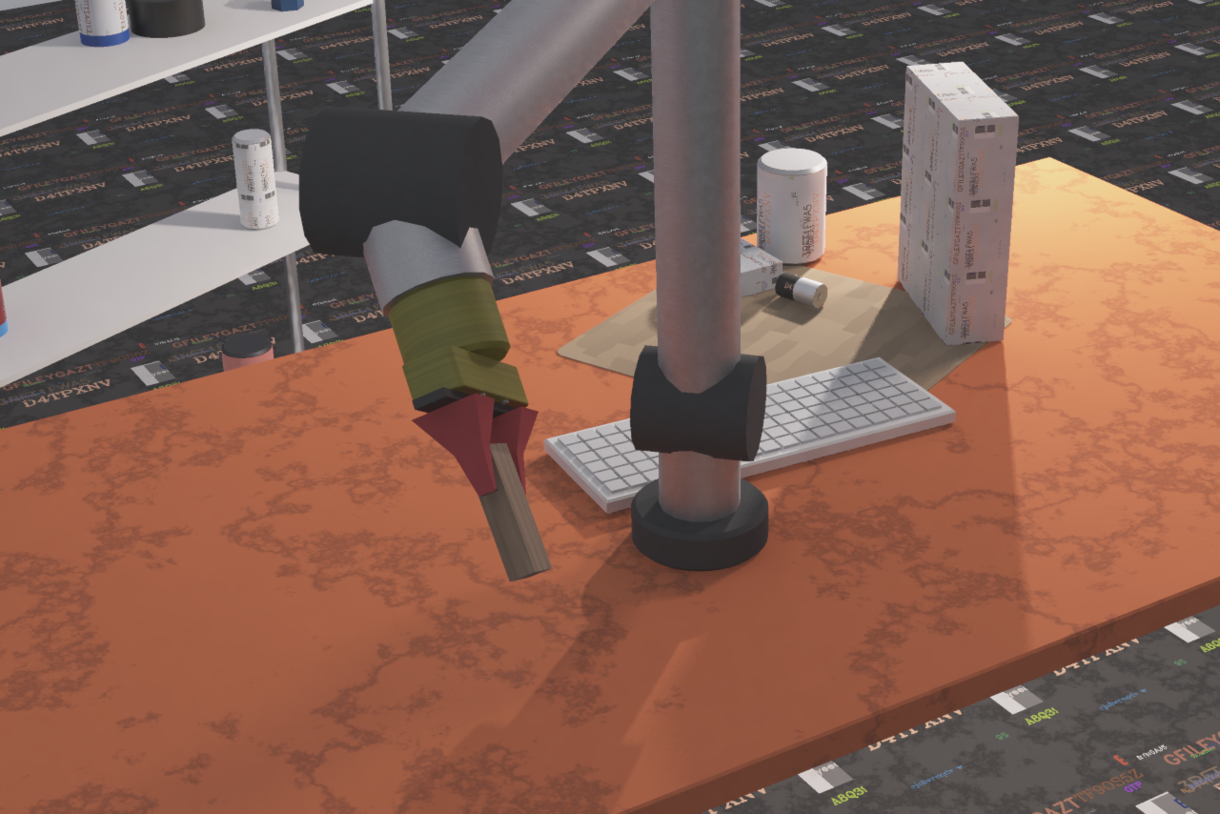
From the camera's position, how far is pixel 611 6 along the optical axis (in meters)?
1.372

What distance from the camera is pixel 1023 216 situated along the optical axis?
94.67 inches

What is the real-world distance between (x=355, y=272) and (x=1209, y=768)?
7.168 feet

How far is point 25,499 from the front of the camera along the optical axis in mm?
1873

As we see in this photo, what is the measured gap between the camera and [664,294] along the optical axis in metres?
1.660

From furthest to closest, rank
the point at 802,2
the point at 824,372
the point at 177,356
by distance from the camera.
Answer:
1. the point at 802,2
2. the point at 177,356
3. the point at 824,372

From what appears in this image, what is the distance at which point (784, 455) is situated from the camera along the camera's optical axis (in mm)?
1886

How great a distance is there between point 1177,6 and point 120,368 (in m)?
3.332

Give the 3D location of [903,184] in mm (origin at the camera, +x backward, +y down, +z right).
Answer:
(-2198, -230, 303)

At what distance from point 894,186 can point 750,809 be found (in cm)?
226.9

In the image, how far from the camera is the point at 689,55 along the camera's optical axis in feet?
5.095

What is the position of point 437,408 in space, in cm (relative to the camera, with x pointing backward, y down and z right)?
(-116.6, 0.1, -9.5)

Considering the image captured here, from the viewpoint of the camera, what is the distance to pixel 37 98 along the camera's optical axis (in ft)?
8.454

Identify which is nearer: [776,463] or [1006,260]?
[776,463]

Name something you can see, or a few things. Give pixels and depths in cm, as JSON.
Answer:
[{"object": "keyboard", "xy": [789, 431], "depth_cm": 191.8}, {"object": "box", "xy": [956, 201], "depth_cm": 203.6}]

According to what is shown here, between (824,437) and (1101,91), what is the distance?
3.650 m

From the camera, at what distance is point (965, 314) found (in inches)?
82.43

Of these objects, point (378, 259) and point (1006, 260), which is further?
point (1006, 260)
